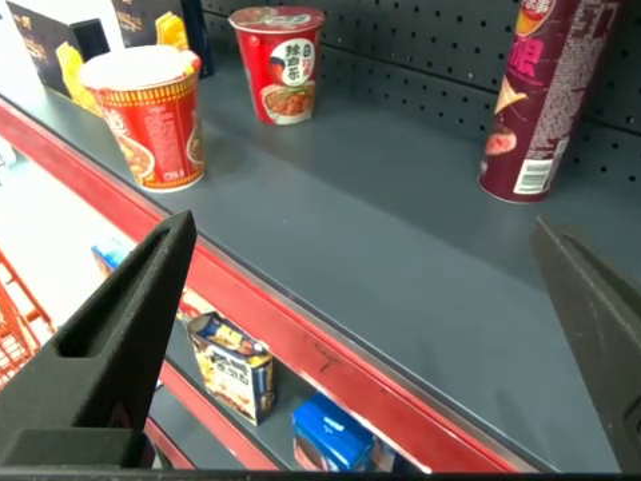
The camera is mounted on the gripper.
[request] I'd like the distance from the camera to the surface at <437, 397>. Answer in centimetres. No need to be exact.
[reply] 29 centimetres
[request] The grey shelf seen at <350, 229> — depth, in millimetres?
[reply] 410 millimetres
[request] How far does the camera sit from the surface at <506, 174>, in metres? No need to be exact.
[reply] 0.42 metres
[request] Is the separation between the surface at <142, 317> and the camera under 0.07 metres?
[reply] no
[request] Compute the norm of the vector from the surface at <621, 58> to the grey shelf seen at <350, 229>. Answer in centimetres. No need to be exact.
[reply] 31 centimetres
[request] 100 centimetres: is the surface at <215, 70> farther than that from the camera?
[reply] no
